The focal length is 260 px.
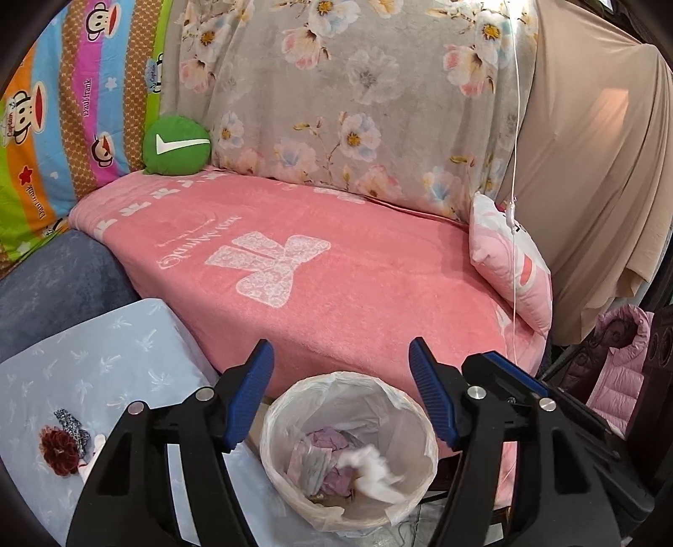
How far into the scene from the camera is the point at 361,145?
837 millimetres

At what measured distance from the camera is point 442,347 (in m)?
0.441

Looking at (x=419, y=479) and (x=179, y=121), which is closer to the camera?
(x=419, y=479)

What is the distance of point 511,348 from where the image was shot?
59.1cm

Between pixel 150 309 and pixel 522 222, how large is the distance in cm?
113.5

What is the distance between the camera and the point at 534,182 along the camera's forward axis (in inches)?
25.88

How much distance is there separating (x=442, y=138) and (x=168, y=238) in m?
0.883

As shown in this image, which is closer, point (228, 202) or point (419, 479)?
point (419, 479)

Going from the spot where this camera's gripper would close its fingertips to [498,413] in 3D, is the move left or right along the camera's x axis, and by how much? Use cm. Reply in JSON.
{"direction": "right", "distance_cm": 5.2}

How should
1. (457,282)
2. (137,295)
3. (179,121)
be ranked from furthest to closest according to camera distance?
1. (179,121)
2. (137,295)
3. (457,282)

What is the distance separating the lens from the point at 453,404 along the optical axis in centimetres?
7.3

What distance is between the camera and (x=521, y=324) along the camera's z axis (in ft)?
2.087

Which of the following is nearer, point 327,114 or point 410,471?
point 410,471

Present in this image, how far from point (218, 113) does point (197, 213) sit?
580 mm

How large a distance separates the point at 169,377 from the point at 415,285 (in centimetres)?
53.3

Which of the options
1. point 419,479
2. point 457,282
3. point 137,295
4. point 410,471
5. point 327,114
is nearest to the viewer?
point 419,479

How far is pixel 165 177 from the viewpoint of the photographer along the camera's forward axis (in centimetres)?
88.8

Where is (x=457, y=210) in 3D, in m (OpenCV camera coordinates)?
(0.426, -0.240, 0.877)

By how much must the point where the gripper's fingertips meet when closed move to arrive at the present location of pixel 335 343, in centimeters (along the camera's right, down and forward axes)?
(-1.1, 7.7, 28.5)

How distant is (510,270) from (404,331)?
33.3 centimetres

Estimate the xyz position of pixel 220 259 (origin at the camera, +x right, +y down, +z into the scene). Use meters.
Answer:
(-0.268, -0.034, 0.524)

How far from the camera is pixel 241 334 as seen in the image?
447 millimetres

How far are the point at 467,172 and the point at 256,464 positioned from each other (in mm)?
957

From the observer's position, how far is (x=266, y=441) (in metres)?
0.276

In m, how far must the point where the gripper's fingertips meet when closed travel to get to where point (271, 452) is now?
0.265

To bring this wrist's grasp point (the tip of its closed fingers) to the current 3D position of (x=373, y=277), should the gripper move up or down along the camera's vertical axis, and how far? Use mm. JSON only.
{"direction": "up", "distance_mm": 30}

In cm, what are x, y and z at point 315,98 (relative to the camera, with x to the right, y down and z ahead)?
(-9.6, -63.3, 76.8)
